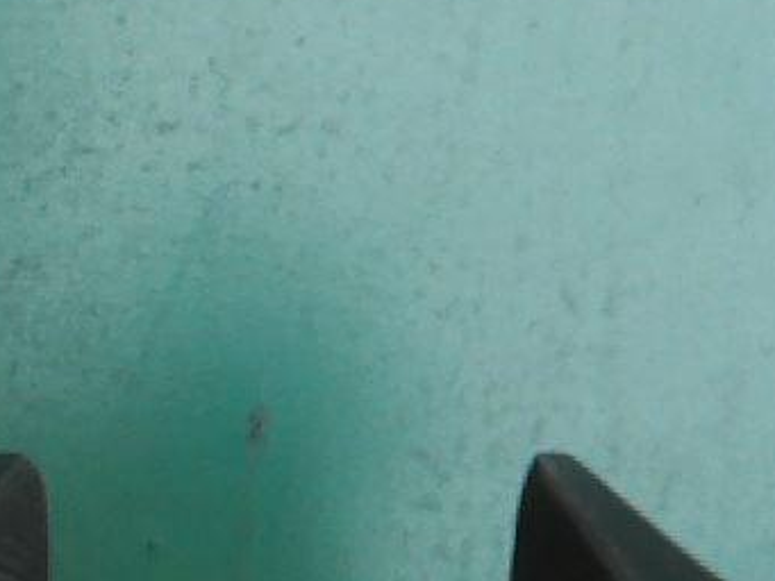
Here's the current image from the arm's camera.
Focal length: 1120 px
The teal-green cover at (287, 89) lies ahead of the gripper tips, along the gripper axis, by 7 inches.
